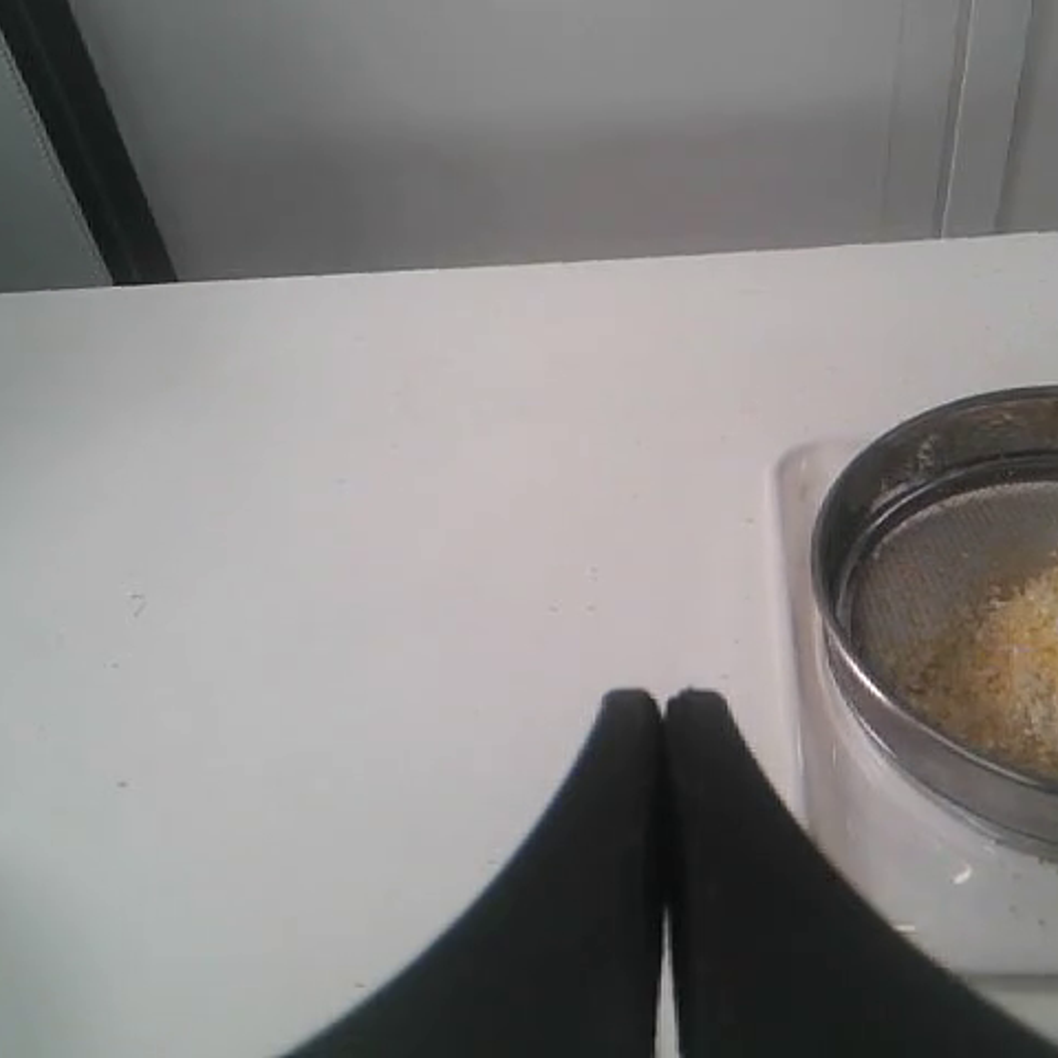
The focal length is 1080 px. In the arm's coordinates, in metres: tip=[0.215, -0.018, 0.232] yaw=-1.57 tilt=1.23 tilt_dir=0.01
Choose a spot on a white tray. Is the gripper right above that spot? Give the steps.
White tray: pixel (990, 909)
Going straight down, the gripper lands: below the picture
Gap right in the picture ≈ 0.106 m
Gap up in the picture ≈ 0.113 m
Picture right, in the arm's axes = (cos(yaw), sin(yaw)) = (cos(-1.57), sin(-1.57)) = (0.001, -1.000)
Picture up, in the arm's axes = (-sin(yaw), cos(yaw)) = (1.000, 0.001)
Move = gap right * picture right + gap up * picture up = 0.106 * (0.001, -1.000) + 0.113 * (1.000, 0.001) = (0.113, -0.106) m
New position = tip + move = (0.215, -0.018) + (0.113, -0.106) = (0.328, -0.124) m
Length of the move = sqrt(0.113^2 + (-0.106)^2) = 0.155 m
Lined up (within 0.02 m)? 0.155 >= 0.02, so no
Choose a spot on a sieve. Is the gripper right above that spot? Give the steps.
Sieve: pixel (962, 505)
Going straight down, the gripper lands: below the picture
Gap right in the picture ≈ 0.137 m
Gap up in the picture ≈ 0.301 m
Picture right, in the arm's axes = (cos(yaw), sin(yaw)) = (cos(-1.57), sin(-1.57)) = (0.001, -1.000)
Picture up, in the arm's axes = (-sin(yaw), cos(yaw)) = (1.000, 0.001)
Move = gap right * picture right + gap up * picture up = 0.137 * (0.001, -1.000) + 0.301 * (1.000, 0.001) = (0.301, -0.137) m
New position = tip + move = (0.215, -0.018) + (0.301, -0.137) = (0.516, -0.155) m
Length of the move = sqrt(0.301^2 + (-0.137)^2) = 0.331 m
Lined up (within 0.02 m)? 0.331 >= 0.02, so no
